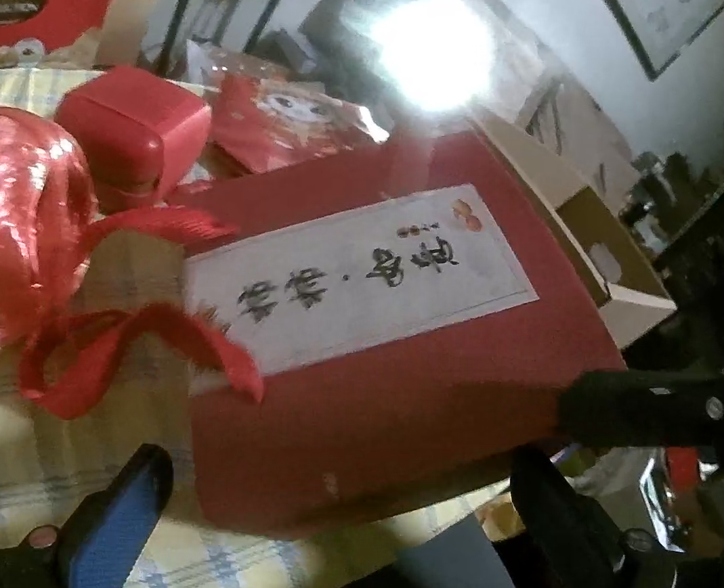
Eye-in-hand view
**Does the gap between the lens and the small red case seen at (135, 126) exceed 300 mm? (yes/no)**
no

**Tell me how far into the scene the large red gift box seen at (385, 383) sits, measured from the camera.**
108 mm

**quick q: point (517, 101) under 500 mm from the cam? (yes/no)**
no

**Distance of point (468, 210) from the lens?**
139 mm

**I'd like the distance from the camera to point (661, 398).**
78 mm

